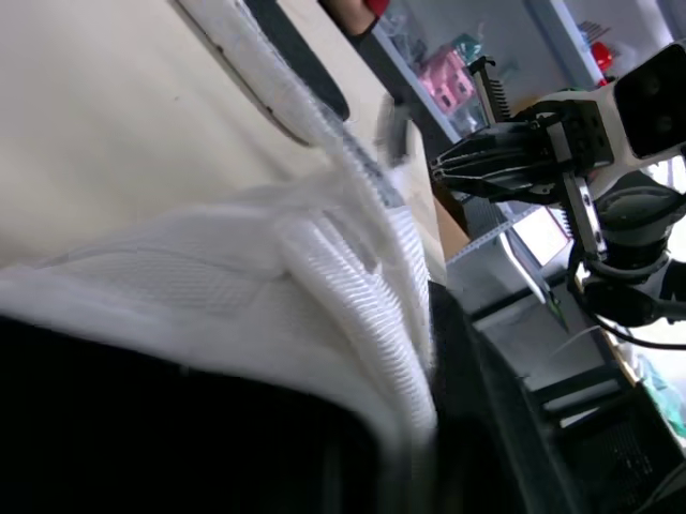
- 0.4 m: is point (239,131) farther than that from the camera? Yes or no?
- No.
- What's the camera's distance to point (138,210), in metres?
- The depth of point (138,210) is 0.139 m.
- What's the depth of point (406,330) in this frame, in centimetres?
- In this image, the depth of point (406,330) is roughly 6.1 cm.
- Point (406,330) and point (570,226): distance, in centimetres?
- Going straight from point (406,330) to point (570,226) covers 18.9 cm.
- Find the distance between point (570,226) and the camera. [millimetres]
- Point (570,226) has a depth from the camera of 215 mm.
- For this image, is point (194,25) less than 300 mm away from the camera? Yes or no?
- Yes.
